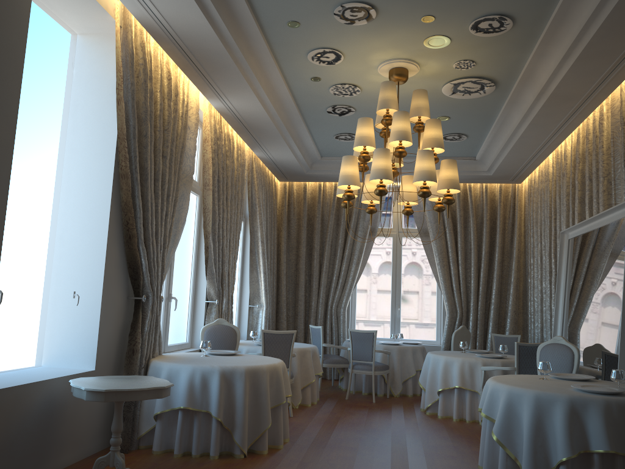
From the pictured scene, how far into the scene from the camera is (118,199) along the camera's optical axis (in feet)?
17.5

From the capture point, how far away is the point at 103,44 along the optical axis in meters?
5.42

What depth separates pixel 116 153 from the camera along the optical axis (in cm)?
526

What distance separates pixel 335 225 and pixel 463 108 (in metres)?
4.40

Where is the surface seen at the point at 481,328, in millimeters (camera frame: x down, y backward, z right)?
(1832, -10514, 3278)

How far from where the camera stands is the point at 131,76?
5.26m

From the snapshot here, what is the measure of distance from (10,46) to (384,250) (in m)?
15.0

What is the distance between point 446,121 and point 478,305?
4070 mm

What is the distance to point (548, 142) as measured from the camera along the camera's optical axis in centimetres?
823

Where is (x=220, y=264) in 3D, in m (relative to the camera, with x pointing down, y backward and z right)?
(0.43, -7.89, -1.35)

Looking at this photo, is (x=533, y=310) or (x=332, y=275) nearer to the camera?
(x=533, y=310)

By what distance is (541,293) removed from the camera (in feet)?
31.4

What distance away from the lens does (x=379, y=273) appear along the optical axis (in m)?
17.9

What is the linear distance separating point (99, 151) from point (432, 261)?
7.47m

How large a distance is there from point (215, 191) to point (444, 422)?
4408 millimetres

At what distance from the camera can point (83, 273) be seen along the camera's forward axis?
5.11m

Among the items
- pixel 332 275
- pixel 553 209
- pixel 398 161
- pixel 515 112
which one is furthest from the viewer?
pixel 332 275

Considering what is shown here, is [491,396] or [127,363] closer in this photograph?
[491,396]

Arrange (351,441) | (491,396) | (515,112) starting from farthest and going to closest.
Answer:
(515,112)
(351,441)
(491,396)

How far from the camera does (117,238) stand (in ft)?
17.4

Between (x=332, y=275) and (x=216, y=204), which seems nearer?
(x=216, y=204)

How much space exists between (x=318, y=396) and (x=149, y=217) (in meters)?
4.32

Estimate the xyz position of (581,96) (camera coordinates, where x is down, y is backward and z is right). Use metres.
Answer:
(-1.65, -6.46, 3.22)
